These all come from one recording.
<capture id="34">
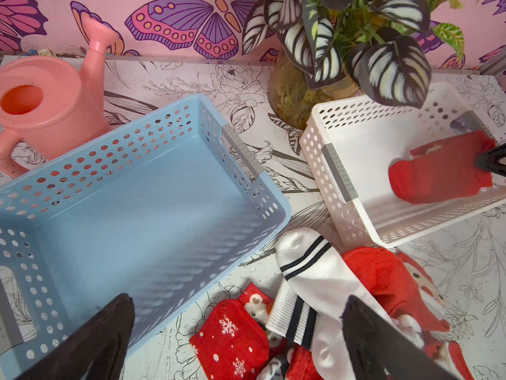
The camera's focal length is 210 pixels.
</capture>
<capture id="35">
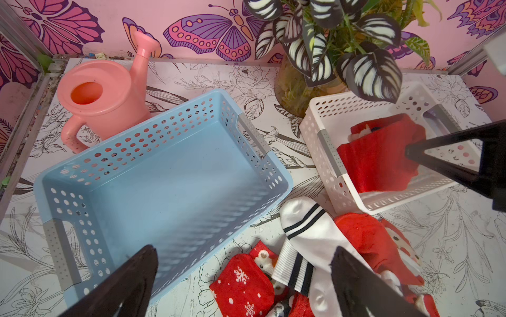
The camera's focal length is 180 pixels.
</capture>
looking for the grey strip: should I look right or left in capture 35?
Left
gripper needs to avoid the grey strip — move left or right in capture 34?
Left
